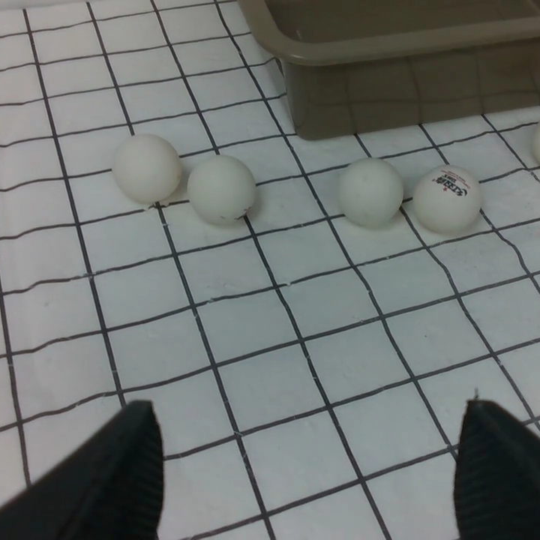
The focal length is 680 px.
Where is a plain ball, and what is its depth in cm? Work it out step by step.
Position in the image: (222, 188)
Opposite edges: (202, 161), (240, 217)
Apparent span = sqrt((240 - 202)**2 + (217 - 161)**2) = 68 px
Actual span ~ 3.9 cm
Depth = focal length * actual span / apparent span = 680 * 3.9 / 68 = 39.0 cm
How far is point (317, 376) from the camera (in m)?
0.355
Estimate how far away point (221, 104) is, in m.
0.481
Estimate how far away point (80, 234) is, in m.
0.400
